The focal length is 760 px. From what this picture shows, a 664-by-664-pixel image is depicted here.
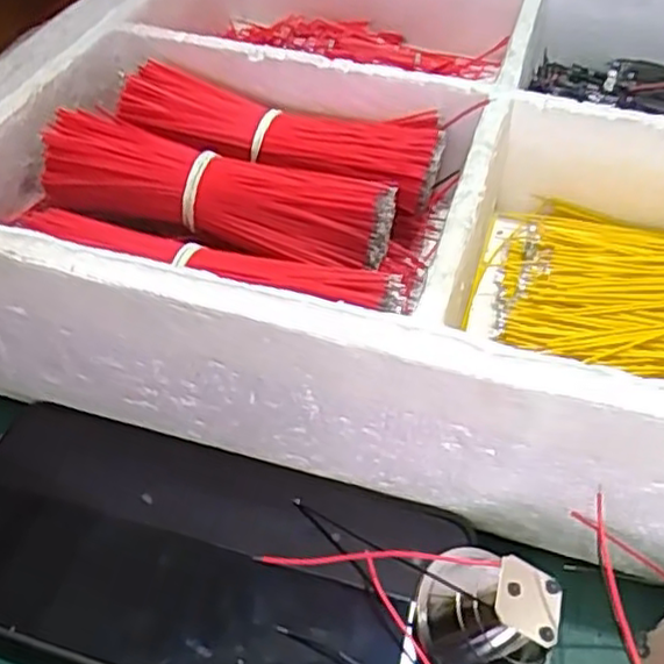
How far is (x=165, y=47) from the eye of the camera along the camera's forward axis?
341 millimetres

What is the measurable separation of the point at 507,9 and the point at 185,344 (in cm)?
30.7

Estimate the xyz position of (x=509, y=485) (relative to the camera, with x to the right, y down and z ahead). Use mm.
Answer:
(53, 46, 227)

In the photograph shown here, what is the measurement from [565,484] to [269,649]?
3.80 inches

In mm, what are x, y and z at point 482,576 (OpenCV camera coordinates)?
(42, 68, 213)

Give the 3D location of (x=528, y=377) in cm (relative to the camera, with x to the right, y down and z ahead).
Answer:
(5.2, 1.2, 20.0)

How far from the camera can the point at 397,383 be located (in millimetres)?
210

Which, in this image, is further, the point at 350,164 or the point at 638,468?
the point at 350,164

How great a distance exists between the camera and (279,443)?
0.249m

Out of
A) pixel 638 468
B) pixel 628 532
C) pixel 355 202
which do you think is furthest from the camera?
pixel 355 202

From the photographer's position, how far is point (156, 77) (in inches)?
12.78

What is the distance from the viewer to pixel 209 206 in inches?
11.34

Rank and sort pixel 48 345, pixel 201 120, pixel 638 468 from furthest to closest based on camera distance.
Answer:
1. pixel 201 120
2. pixel 48 345
3. pixel 638 468

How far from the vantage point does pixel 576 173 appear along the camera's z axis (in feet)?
1.026

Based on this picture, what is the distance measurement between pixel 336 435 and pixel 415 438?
0.085 feet

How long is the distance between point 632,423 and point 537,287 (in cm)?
9.2

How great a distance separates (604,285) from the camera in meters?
0.274

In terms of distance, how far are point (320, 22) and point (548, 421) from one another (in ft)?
0.993

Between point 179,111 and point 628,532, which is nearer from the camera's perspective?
point 628,532

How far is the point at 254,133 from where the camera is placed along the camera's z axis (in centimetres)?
31.4

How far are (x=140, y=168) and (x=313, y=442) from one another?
0.416ft

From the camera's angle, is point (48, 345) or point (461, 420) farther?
point (48, 345)

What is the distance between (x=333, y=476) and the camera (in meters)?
0.253
